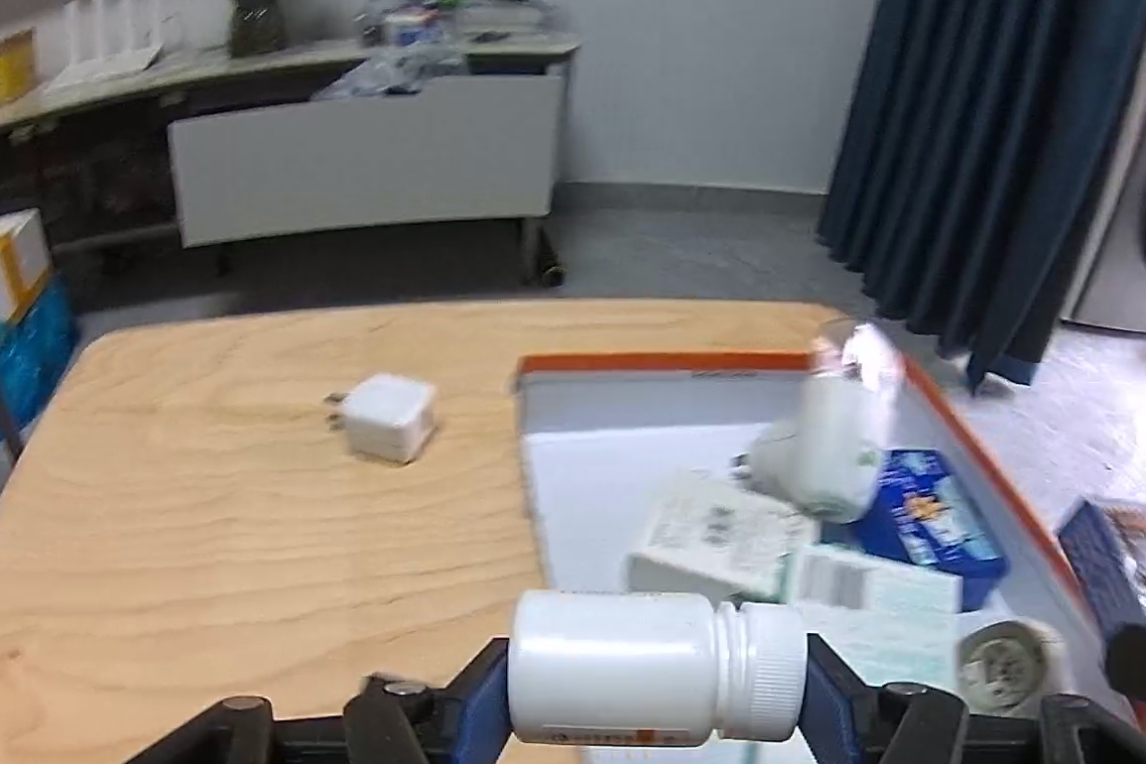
Give me a length estimate for the white bottle at (673,669). In metres, please.
Answer:
0.054 metres
Say the depth of the white box at (717,540). In metres, please.
Answer:
0.320 metres
Not the length, the width: how wide is the white bottle at (673,669) in metres?
Answer:
0.029 metres
What's the z-distance of the white charger at (387,419) from the camera in metres?
Answer:
0.349 metres
Distance between the white box at (717,540) and the white bottle at (673,669) please
In metres, please.
Answer:
0.191 metres
